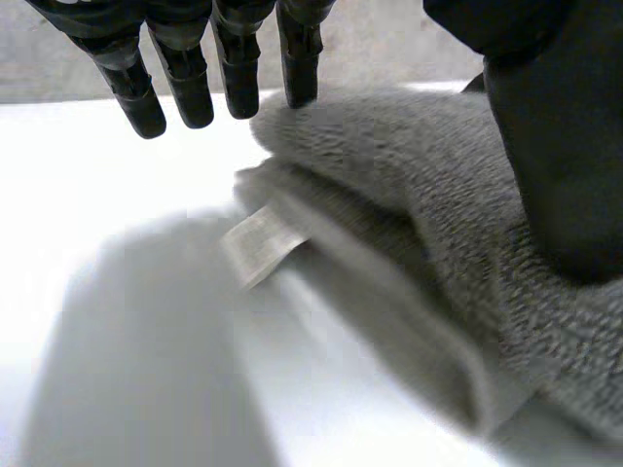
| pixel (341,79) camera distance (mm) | 706 |
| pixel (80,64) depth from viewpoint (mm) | 530 |
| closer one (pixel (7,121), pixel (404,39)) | pixel (7,121) |
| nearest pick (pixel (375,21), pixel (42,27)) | pixel (42,27) |
